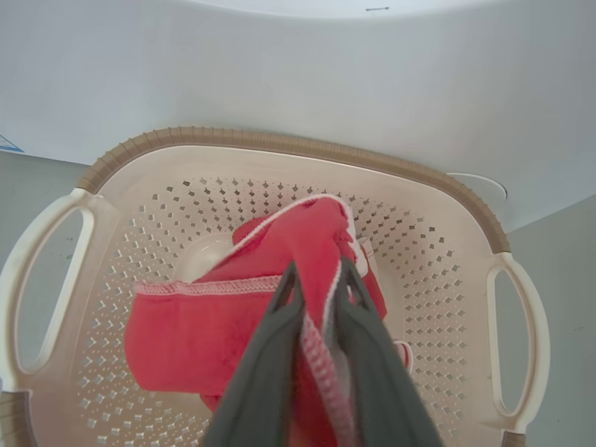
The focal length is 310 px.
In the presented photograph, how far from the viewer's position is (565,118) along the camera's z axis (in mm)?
176

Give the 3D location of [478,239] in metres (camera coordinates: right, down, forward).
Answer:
(0.134, 0.012, 0.212)

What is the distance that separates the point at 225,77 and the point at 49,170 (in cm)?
29.7

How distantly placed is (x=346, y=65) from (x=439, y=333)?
8.05 inches

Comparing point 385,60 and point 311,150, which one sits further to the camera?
point 311,150

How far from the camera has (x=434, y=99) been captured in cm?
18.1

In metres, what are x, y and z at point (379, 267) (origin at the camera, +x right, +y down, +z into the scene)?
(0.090, 0.049, 0.323)

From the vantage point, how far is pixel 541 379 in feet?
0.512

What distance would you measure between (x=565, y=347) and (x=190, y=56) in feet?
1.691

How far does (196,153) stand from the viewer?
23.2 centimetres

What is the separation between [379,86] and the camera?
0.591 feet

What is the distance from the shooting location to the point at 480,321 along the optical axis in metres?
0.198

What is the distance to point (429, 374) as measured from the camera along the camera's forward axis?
22.6 cm

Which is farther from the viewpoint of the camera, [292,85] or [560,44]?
[292,85]

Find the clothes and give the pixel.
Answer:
(196, 336)

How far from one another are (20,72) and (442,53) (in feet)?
0.914

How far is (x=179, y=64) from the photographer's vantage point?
0.188 meters

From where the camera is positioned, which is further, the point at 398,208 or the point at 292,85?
the point at 398,208

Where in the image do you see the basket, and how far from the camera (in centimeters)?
[296,144], 24.7 centimeters
